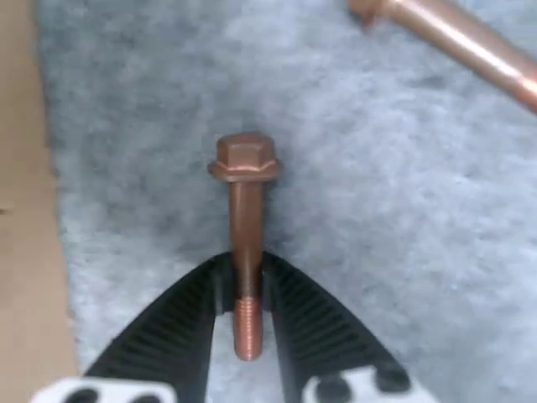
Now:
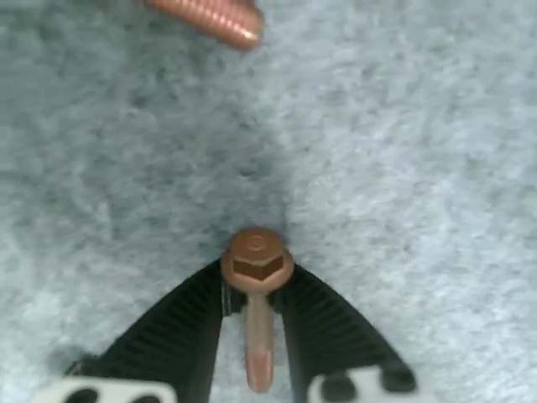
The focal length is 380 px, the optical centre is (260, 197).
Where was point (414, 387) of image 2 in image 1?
on the gripper
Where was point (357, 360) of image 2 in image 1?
on the gripper
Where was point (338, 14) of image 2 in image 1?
out of view
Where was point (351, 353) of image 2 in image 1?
on the gripper
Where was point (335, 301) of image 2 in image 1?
on the gripper
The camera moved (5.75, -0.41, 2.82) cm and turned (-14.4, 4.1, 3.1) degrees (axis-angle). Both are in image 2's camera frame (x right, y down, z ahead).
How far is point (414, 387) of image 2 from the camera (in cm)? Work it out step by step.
Match in image 1: it moves with the camera, so can't triangulate
Depth by eye ≈ 7.4 cm
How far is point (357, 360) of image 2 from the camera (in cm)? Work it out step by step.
Match in image 1: it moves with the camera, so can't triangulate
Depth by eye ≈ 8.1 cm
